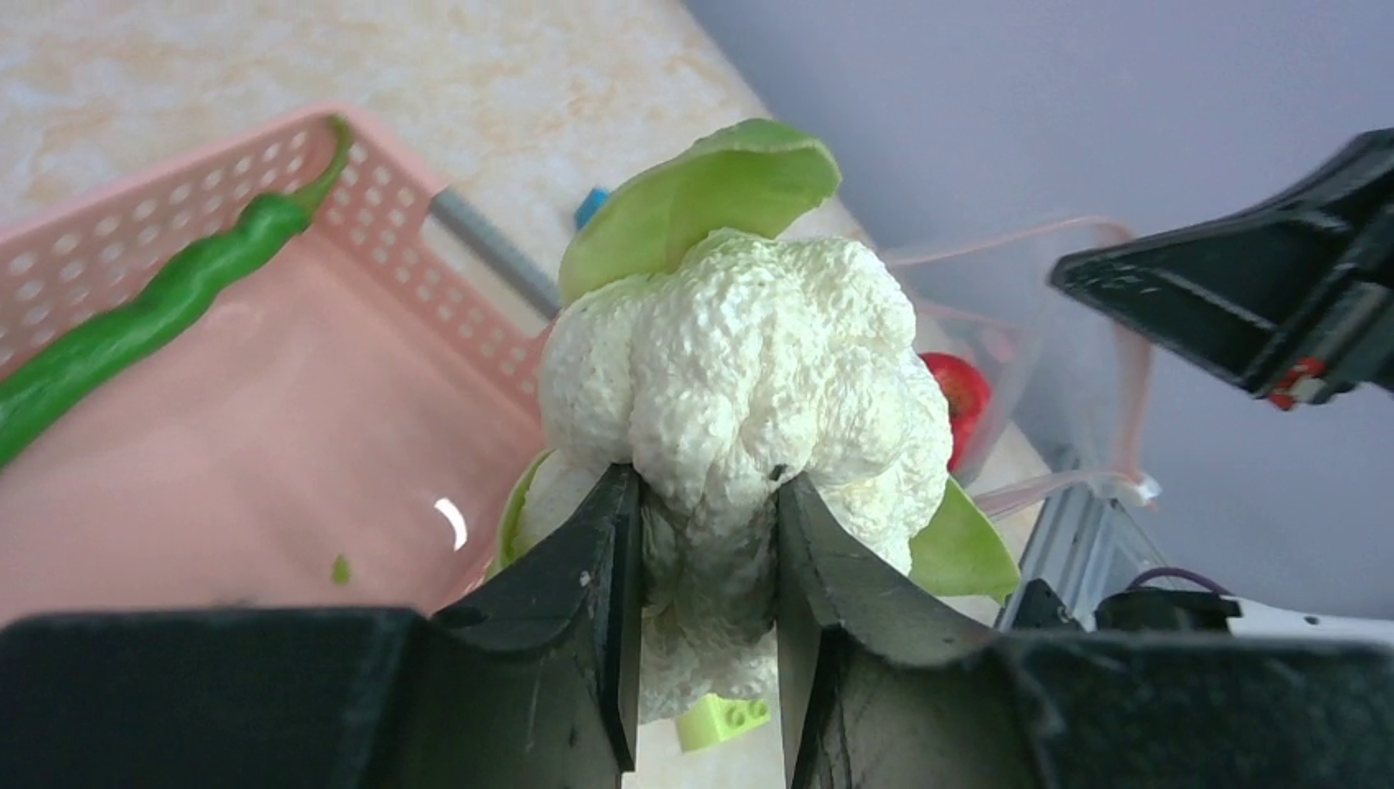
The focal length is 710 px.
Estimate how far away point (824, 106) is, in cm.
75.4
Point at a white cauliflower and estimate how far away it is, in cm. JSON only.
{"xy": [738, 377], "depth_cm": 12.5}
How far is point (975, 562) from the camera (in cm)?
19.0
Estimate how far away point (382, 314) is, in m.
0.385
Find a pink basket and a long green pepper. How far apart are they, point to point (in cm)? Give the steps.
Pink basket: at (321, 434), depth ~ 34.1 cm
Long green pepper: at (132, 329), depth ~ 27.9 cm
Offset in the image plane ~ 6.2 cm
Depth offset = 34.1 - 27.9 = 6.2 cm
Total distance = sqrt(offset in the image plane**2 + depth offset**2) = sqrt(6.2**2 + 6.2**2) = 8.8 cm
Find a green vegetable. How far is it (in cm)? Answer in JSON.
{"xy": [752, 176], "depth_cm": 14.0}
